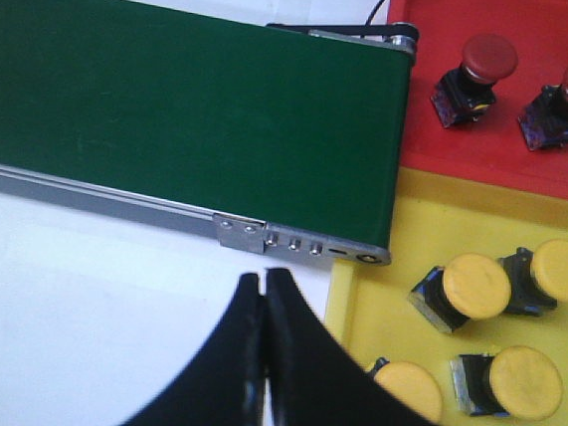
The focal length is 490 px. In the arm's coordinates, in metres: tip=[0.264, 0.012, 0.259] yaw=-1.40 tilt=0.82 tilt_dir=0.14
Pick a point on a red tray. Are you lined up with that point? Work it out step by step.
Red tray: pixel (526, 79)
Going straight down, the gripper lands at: (262, 383)
Gap right in the image: about 0.233 m
Gap up in the image: about 0.237 m
Image right, in the arm's axes = (cos(yaw), sin(yaw)) = (cos(-1.40), sin(-1.40)) = (0.170, -0.985)
Image up, in the arm's axes = (-sin(yaw), cos(yaw)) = (0.985, 0.170)
Move = gap right * image right + gap up * image up = 0.233 * (0.170, -0.985) + 0.237 * (0.985, 0.170) = (0.273, -0.189) m
New position = tip + move = (0.264, 0.012) + (0.273, -0.189) = (0.537, -0.177) m
Distance to move = sqrt(0.273^2 + (-0.189)^2) = 0.332 m
Lined up (within 0.02 m)? 0.332 >= 0.02, so no
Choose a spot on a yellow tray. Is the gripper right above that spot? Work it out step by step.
Yellow tray: pixel (414, 246)
Going straight down, the gripper lands at: (262, 383)
Gap right in the image: about 0.116 m
Gap up in the image: about 0.092 m
Image right, in the arm's axes = (cos(yaw), sin(yaw)) = (cos(-1.40), sin(-1.40)) = (0.170, -0.985)
Image up, in the arm's axes = (-sin(yaw), cos(yaw)) = (0.985, 0.170)
Move = gap right * image right + gap up * image up = 0.116 * (0.170, -0.985) + 0.092 * (0.985, 0.170) = (0.110, -0.099) m
New position = tip + move = (0.264, 0.012) + (0.110, -0.099) = (0.374, -0.087) m
Distance to move = sqrt(0.110^2 + (-0.099)^2) = 0.148 m
Lined up (within 0.02 m)? 0.148 >= 0.02, so no
